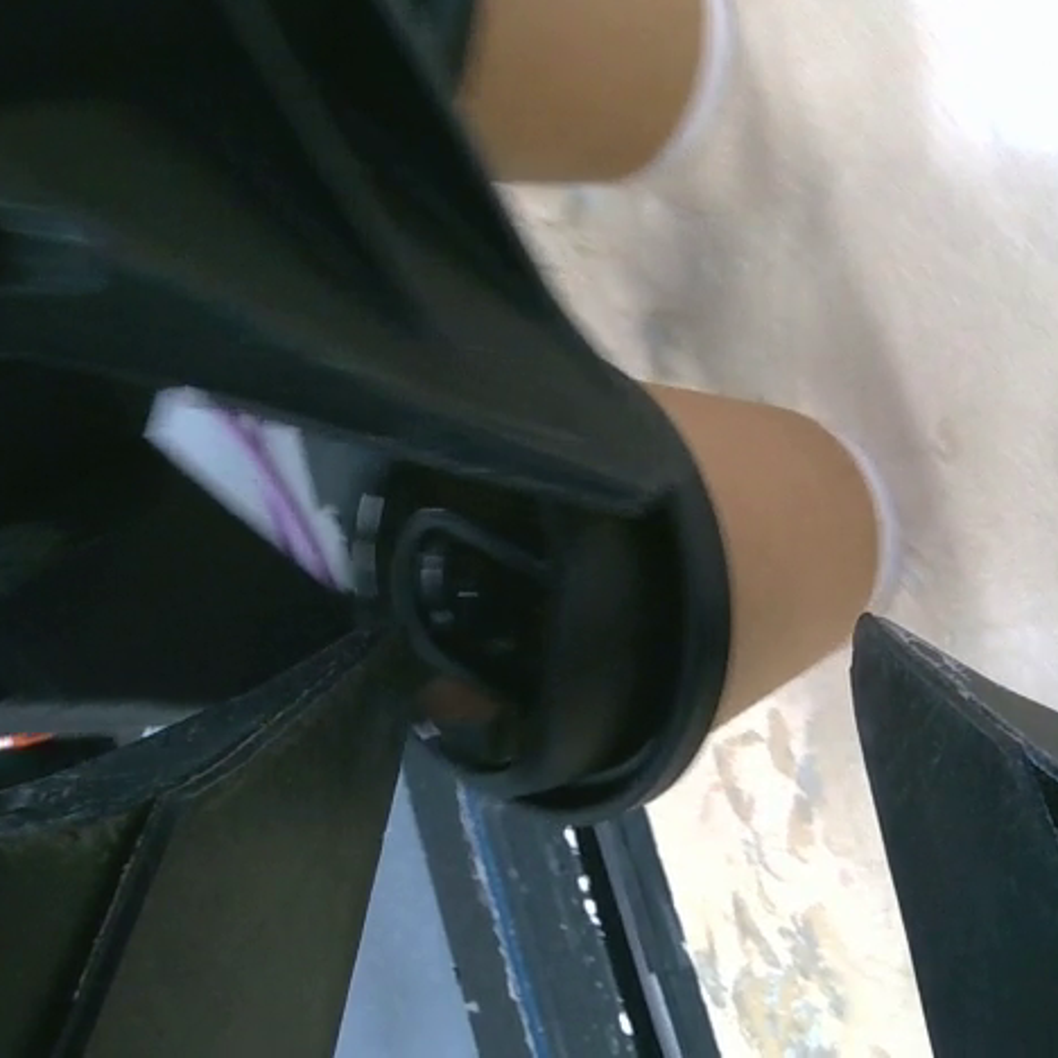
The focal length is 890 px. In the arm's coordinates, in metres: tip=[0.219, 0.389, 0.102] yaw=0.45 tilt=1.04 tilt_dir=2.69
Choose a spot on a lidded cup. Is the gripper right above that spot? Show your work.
Lidded cup: pixel (778, 561)
Going straight down, the gripper lands at: (628, 636)
Error right in the picture ≈ 0.007 m
Error up in the picture ≈ 0.010 m
Picture right, in the arm's axes = (cos(yaw), sin(yaw)) = (cos(0.45), sin(0.45)) = (0.900, 0.435)
Picture up, in the arm's axes = (-sin(yaw), cos(yaw)) = (-0.435, 0.900)
Move = error right × picture right + error up × picture up = 0.007 × (0.900, 0.435) + 0.010 × (-0.435, 0.900) = (0.002, 0.012) m
Goal = tip + move = (0.219, 0.389) + (0.002, 0.012) = (0.221, 0.401) m
Distance to move = √(0.002² + 0.012²) = 0.012 m
Lined up (within 0.02 m)? 0.012 < 0.02, so yes
